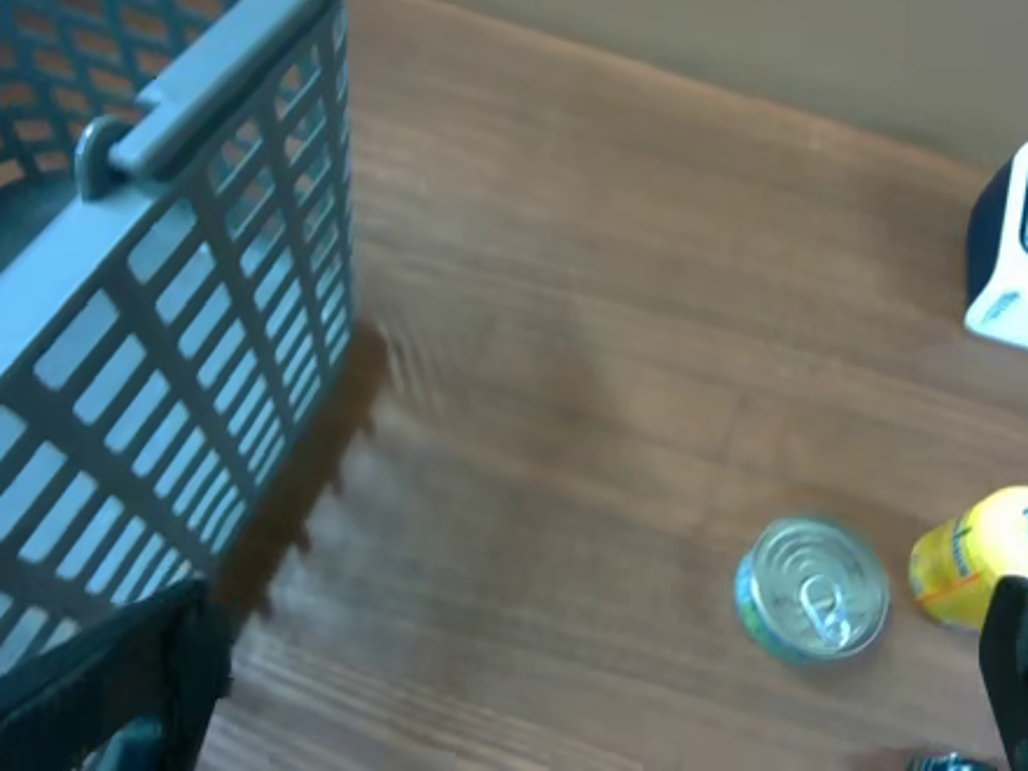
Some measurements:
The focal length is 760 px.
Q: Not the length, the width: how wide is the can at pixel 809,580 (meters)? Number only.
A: 0.080
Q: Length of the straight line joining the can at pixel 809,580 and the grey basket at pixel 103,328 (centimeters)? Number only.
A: 33.9
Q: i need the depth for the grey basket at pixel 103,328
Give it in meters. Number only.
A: 0.199
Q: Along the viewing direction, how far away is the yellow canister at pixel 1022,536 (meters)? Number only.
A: 0.361
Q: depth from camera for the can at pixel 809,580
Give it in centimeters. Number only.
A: 40.0
